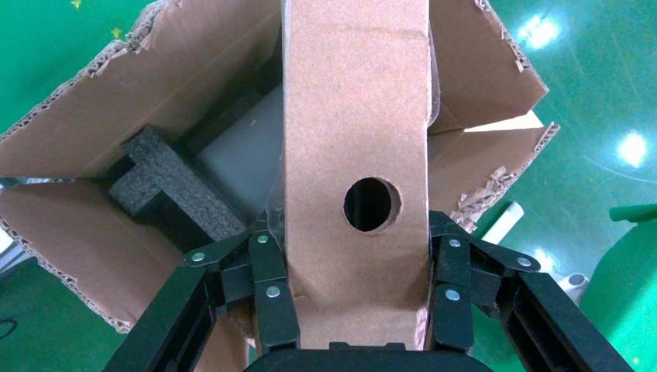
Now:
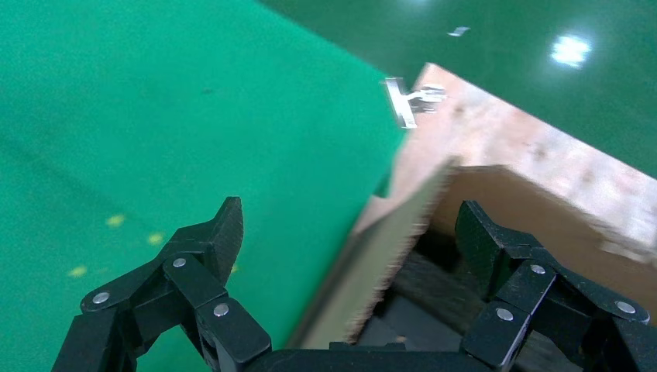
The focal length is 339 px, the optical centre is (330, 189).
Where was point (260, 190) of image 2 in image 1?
out of view
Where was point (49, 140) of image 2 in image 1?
out of view
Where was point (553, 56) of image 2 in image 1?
out of view
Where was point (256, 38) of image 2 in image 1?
out of view
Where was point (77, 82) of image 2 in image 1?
out of view
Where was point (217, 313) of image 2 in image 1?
on the gripper
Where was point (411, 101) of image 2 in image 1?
out of view
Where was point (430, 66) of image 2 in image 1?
out of view
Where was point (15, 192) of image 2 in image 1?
out of view
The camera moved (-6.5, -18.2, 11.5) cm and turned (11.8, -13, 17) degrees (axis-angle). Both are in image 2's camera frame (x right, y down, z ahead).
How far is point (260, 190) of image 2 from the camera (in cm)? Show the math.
Match in image 1: out of view, so can't triangulate
Estimated depth ≈ 43.7 cm
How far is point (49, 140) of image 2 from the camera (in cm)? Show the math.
Match in image 1: out of view, so can't triangulate
Estimated depth ≈ 46.7 cm
